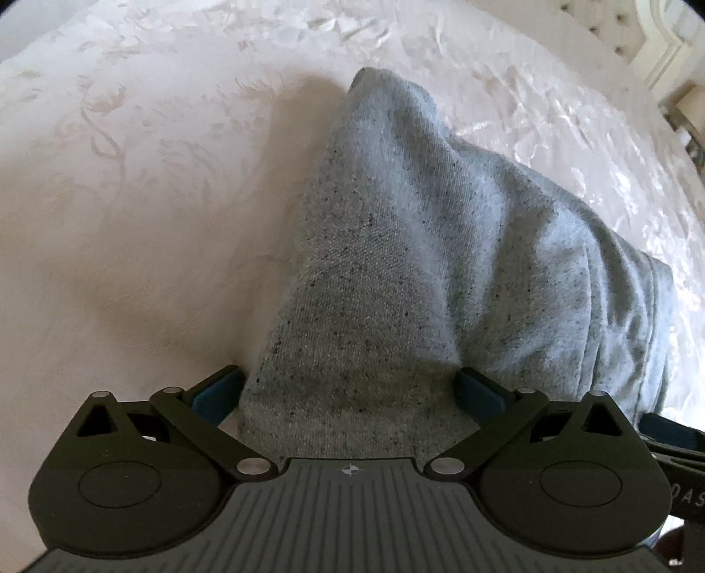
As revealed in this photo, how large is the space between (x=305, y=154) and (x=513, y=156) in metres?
0.177

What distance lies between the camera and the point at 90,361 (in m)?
0.111

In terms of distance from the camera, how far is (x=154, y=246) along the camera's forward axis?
0.139 metres

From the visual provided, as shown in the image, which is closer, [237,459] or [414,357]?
[237,459]

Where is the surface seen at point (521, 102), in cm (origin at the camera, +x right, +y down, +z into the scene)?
(20.6, -24.1, 30.2)

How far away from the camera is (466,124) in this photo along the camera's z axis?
0.778 ft

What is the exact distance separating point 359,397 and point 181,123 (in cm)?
20.2

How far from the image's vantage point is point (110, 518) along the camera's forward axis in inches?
1.45

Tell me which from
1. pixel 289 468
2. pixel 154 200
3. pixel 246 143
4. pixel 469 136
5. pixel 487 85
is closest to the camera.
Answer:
pixel 289 468

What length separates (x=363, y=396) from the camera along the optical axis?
0.123 meters

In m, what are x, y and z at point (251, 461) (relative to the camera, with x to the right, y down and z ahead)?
(-0.022, 0.034, 0.063)

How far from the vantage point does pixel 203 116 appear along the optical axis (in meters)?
0.181

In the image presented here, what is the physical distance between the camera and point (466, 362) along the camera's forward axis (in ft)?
0.457

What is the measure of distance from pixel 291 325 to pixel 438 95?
0.259 metres

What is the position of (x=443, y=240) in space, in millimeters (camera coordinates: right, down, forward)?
(42, -28, 144)

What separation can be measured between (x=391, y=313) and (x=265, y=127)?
14.9 centimetres

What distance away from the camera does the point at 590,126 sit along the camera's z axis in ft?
1.182

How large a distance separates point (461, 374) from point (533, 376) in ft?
0.152

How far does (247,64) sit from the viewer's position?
0.219m

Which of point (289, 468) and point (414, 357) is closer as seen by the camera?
point (289, 468)

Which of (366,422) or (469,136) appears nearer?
(366,422)

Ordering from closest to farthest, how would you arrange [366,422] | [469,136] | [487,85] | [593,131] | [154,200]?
[366,422] → [154,200] → [469,136] → [487,85] → [593,131]

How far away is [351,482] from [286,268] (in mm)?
107
